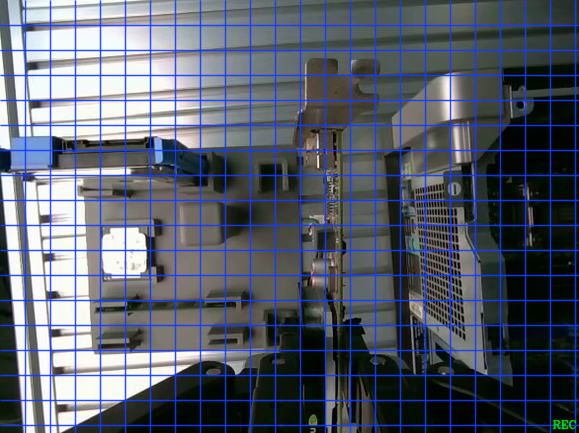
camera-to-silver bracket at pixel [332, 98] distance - 130 mm
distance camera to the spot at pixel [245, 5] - 403 mm
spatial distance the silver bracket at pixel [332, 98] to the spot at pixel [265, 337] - 283 mm
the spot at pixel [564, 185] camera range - 382 mm
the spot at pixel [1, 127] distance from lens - 408 mm
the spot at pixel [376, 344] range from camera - 401 mm
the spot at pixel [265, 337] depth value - 364 mm
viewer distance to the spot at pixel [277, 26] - 403 mm
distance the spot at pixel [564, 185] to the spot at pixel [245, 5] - 375 mm
